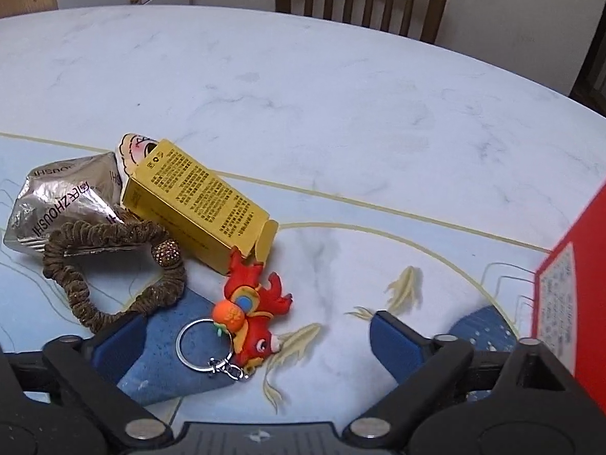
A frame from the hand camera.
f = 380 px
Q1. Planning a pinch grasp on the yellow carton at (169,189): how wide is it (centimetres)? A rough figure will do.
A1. 4 centimetres

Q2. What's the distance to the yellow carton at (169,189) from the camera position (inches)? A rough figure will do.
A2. 7 inches

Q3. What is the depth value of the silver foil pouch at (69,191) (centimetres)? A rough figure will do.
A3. 19 centimetres

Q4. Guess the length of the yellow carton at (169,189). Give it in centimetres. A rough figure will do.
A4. 8 centimetres

